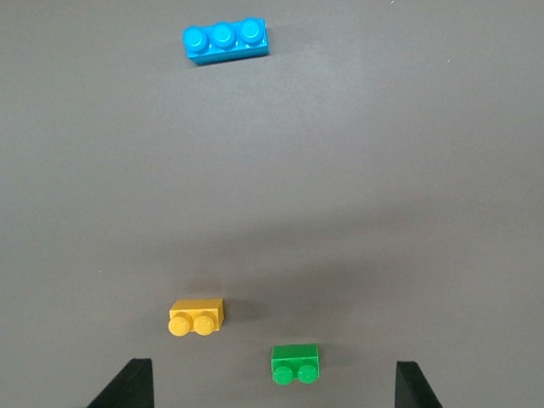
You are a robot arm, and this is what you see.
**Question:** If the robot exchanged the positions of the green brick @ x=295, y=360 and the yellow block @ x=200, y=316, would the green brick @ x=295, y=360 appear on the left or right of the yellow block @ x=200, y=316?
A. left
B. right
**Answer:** A. left

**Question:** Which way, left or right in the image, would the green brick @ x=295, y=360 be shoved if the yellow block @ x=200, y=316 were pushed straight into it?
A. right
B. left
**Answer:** A. right

